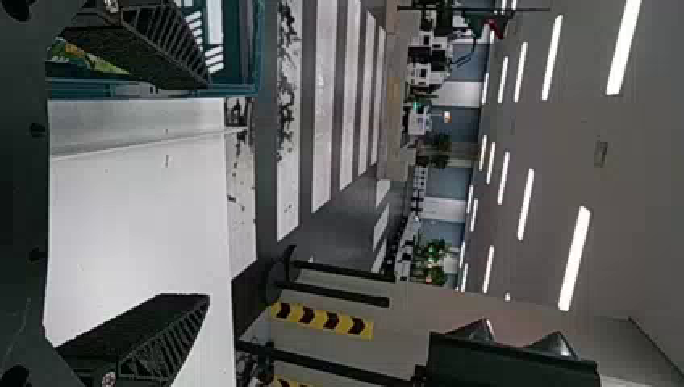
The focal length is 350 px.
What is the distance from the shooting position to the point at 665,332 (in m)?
2.309

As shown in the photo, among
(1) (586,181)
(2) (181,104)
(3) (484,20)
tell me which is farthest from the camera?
(3) (484,20)

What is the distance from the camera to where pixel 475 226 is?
1159.0cm

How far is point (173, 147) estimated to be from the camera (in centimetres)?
49.8

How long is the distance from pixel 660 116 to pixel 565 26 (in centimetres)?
317.3

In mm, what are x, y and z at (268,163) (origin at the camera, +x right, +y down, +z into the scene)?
(-504, -194, 2404)

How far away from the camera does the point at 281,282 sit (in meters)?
2.601

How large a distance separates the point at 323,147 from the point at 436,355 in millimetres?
2271

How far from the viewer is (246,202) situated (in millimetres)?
2161

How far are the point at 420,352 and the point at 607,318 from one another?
1.532 m

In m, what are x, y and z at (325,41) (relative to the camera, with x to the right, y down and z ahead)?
(-0.156, -1.379, 3.184)

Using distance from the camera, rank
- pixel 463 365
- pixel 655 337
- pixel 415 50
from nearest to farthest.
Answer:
1. pixel 463 365
2. pixel 655 337
3. pixel 415 50

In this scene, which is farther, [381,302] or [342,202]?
[342,202]

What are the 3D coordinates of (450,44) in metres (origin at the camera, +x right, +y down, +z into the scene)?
(3.010, -4.096, 9.646)

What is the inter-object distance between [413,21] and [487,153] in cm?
634.7

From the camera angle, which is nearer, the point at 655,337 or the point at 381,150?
the point at 655,337

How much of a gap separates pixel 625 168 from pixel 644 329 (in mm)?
1337

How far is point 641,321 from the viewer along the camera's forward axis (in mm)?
2557

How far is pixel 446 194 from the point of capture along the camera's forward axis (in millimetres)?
14466

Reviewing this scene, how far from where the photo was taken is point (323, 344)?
2609 millimetres

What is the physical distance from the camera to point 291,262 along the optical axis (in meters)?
2.902

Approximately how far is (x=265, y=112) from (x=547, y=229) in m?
4.292

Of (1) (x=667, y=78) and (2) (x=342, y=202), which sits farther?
(2) (x=342, y=202)
